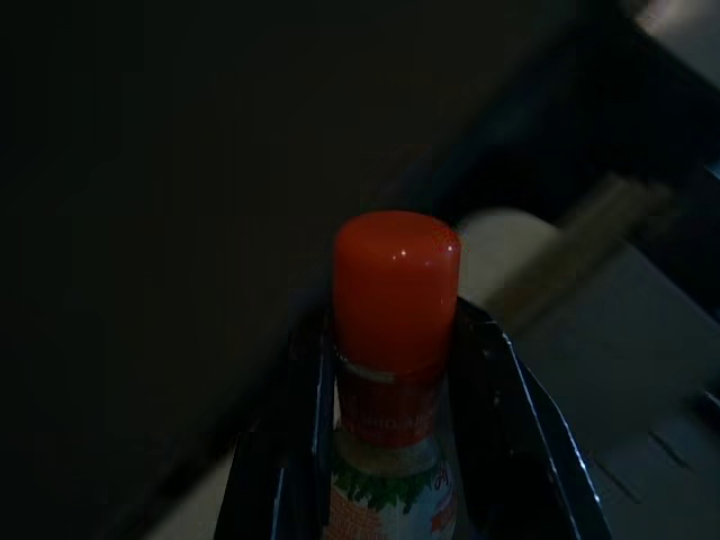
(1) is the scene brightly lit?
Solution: no, it's very dark.
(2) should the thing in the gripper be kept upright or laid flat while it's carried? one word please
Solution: upright
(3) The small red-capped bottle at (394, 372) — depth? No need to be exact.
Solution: 87 mm
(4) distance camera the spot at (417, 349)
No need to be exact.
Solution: 85 mm
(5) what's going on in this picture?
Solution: a bottle with a red cap and a label with green leaves sits between two dark gripper fingers in a dim scene, with blurry pale shapes in the background.
